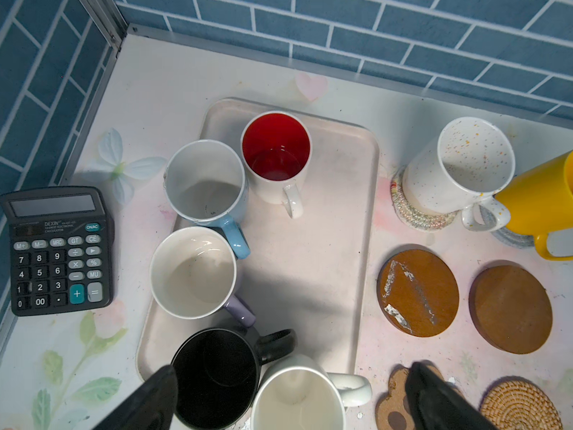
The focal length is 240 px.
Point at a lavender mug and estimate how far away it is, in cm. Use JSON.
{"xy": [194, 272], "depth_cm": 32.3}
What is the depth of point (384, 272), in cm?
33.0
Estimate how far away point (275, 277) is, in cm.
33.1
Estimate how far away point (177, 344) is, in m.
0.311
